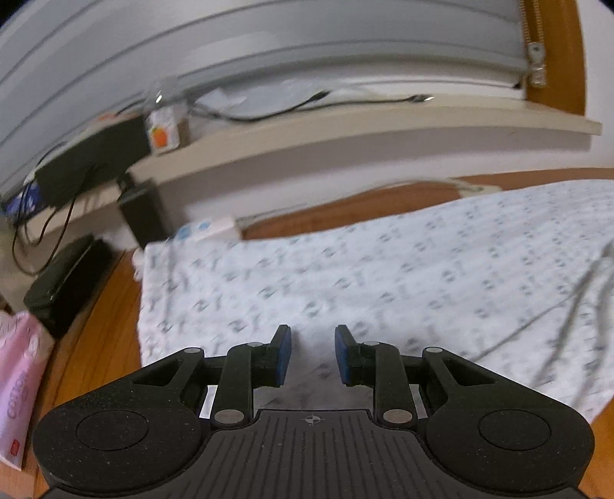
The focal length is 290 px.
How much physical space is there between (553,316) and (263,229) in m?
0.299

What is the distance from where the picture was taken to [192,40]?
28.0 centimetres

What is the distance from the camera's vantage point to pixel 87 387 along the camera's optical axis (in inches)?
6.82

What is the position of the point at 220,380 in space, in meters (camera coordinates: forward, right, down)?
(0.077, -0.028, 0.036)

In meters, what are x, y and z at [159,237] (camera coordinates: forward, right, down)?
(0.276, -0.164, -0.025)

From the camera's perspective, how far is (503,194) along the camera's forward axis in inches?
11.81

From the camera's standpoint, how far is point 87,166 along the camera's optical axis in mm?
235

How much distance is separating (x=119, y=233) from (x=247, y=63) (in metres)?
0.295

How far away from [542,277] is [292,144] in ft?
0.880

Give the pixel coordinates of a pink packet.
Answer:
(19,380)

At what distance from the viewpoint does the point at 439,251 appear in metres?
0.232

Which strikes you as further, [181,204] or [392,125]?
[181,204]

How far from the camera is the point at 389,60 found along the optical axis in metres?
0.342

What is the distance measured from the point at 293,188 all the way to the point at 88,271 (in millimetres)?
283

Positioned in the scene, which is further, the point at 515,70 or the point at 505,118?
the point at 515,70

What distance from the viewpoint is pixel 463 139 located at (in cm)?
34.5

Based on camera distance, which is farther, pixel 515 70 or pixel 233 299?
pixel 515 70

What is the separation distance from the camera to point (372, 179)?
363mm
